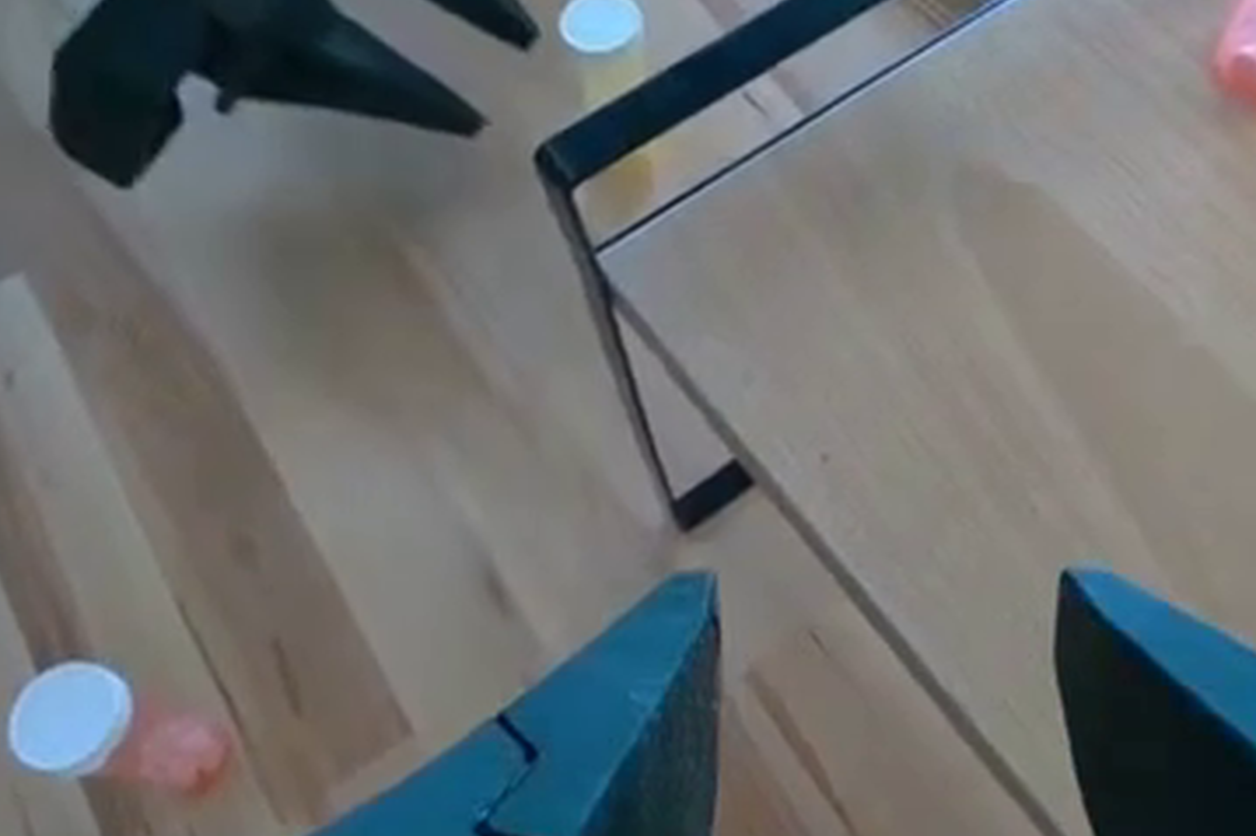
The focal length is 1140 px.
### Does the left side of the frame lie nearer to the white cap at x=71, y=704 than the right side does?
Yes.

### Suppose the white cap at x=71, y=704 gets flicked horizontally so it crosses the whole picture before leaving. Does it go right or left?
Right.

